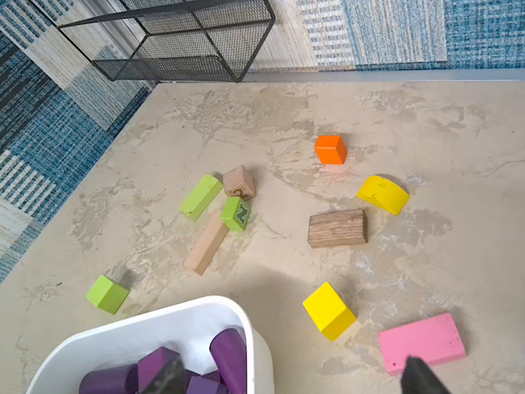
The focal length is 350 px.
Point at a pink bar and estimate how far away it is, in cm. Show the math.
Position in the image: (427, 340)
Edge pixels: (382, 356), (458, 334)
Apparent size = sqrt((458 - 382)^2 + (356 - 334)^2) = 79 px
True size: about 6.0 cm
Distance from the camera = focal length * true size / apparent size = 350 * 6.0 / 79 = 26.6 cm
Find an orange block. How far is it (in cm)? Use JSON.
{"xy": [329, 146], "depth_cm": 41.6}
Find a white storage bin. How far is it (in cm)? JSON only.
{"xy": [180, 327], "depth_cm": 35.1}
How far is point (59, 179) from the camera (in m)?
0.713
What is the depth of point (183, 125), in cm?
63.7
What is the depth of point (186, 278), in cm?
43.1
